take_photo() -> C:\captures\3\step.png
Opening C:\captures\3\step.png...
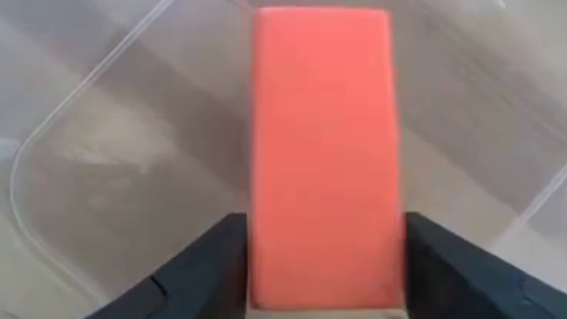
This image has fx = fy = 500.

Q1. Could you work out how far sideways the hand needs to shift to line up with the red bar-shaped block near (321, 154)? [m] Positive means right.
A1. -0.002

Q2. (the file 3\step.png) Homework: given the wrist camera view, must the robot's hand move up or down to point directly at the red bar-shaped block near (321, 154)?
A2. up

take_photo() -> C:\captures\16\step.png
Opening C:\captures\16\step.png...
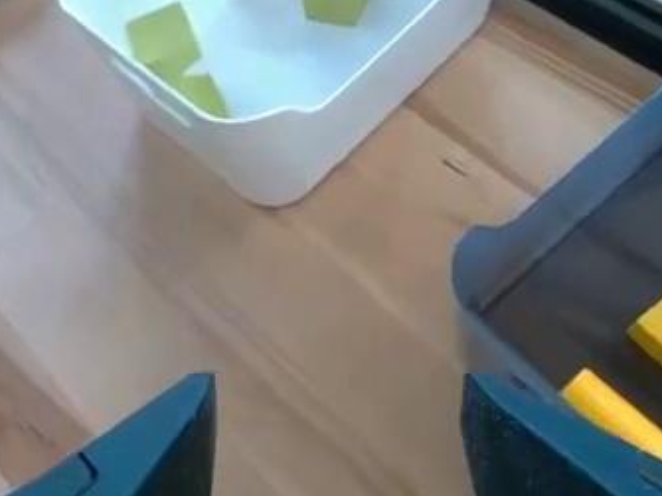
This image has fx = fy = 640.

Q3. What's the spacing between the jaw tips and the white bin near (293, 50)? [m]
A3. 0.300

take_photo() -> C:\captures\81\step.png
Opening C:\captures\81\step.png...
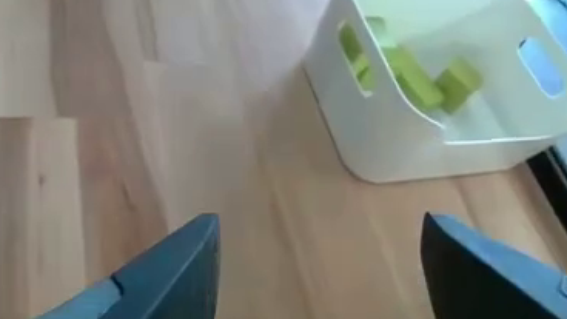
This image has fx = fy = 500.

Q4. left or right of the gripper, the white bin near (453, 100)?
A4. right

